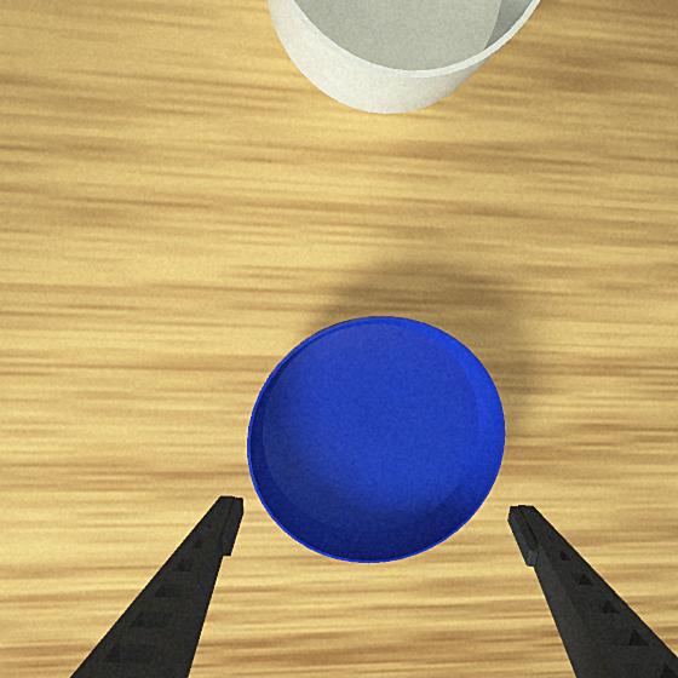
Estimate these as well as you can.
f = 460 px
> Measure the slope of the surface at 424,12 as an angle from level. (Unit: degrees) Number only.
0
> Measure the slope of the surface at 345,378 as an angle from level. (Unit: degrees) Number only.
0
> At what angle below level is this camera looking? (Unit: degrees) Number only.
78
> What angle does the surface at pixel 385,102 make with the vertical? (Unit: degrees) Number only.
1
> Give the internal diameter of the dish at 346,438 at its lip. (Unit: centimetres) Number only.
9.3
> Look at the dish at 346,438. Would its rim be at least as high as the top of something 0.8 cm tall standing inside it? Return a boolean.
True
